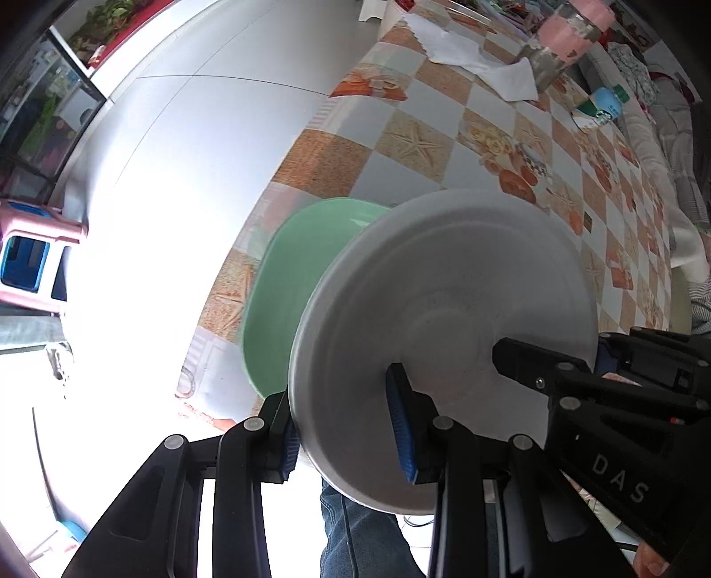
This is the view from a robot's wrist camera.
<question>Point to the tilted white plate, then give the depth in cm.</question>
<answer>(x=444, y=337), 13.0 cm</answer>
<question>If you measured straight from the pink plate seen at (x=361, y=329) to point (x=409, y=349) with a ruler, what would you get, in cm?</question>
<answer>I can't spot any pink plate.</answer>
